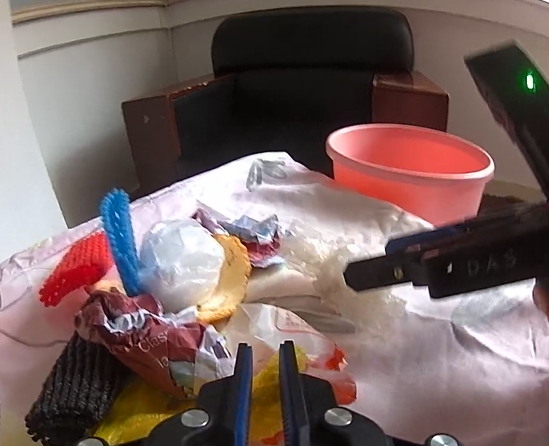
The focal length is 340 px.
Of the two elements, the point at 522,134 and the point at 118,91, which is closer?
the point at 522,134

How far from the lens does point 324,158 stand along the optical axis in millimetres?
871

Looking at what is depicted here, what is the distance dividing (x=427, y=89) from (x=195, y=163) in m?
0.648

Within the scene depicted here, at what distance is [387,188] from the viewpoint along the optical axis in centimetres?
34.3

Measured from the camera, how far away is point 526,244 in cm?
10.6

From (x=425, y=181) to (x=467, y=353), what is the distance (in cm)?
19.0

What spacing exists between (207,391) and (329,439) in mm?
38

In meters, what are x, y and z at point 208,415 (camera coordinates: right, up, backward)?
(-0.016, -0.046, -0.071)

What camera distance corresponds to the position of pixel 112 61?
123.9 centimetres

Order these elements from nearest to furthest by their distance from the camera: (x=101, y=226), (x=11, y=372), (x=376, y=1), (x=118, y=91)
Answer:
(x=11, y=372) → (x=101, y=226) → (x=376, y=1) → (x=118, y=91)

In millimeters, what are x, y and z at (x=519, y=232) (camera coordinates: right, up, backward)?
(95, 0, -108)

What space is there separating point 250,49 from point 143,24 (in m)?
0.565

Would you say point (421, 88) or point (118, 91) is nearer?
point (421, 88)

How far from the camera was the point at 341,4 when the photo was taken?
3.946ft

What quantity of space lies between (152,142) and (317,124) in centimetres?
55.4

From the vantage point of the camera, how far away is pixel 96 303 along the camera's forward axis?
14.4 centimetres

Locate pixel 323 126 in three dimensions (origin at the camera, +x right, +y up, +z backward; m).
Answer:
(0.166, 0.333, -1.134)

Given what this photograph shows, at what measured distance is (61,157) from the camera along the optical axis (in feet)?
3.621

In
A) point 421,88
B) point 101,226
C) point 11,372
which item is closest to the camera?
point 11,372

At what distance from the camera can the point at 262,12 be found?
126.1cm

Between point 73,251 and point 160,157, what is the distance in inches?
30.54

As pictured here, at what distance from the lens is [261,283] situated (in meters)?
0.264

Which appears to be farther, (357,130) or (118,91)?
(118,91)
